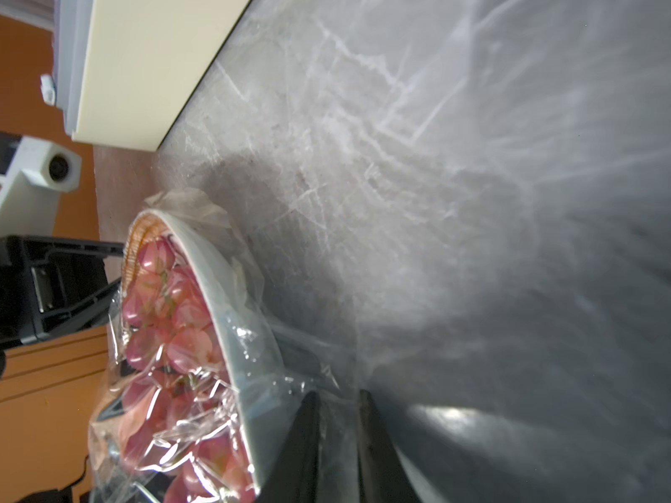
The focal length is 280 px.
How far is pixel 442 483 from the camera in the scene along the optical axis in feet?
0.28

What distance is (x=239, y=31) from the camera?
0.15m

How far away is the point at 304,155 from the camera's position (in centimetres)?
11.7

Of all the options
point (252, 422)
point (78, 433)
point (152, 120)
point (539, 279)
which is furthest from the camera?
point (78, 433)

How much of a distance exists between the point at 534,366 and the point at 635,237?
0.03 meters

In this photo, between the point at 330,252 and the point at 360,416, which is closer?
the point at 360,416

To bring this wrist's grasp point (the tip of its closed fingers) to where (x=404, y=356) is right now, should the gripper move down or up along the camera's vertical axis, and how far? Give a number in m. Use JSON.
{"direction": "up", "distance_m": 0.017}

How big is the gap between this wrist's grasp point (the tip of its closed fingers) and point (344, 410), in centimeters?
1.5

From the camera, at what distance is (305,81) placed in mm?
114

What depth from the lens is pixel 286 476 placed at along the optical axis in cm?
6.3

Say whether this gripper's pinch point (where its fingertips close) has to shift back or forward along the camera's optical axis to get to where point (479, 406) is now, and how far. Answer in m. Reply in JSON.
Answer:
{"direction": "back", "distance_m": 0.020}

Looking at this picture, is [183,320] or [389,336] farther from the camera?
[183,320]

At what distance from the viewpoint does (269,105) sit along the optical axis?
133mm

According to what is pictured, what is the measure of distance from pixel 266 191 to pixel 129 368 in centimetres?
11.8

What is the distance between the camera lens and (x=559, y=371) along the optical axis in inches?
2.49

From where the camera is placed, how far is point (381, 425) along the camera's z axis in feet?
0.26

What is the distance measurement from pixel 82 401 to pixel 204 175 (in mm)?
721

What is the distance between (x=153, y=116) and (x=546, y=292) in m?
0.26

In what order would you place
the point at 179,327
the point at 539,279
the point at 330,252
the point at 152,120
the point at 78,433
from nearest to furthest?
the point at 539,279
the point at 330,252
the point at 179,327
the point at 152,120
the point at 78,433

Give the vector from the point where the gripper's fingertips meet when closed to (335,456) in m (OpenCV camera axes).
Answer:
(-0.001, 0.024, 0.012)

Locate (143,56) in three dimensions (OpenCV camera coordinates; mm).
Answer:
(-109, -103, 158)

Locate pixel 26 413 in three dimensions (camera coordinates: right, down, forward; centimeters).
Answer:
(-60.6, 29.6, 56.1)

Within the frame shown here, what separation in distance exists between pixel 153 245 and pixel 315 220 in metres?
0.10

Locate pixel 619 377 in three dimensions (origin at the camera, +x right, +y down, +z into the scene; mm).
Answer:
(57, 23, 56)

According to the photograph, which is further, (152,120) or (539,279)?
(152,120)

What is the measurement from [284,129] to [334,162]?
3.6cm

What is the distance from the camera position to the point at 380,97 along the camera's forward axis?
0.09 metres
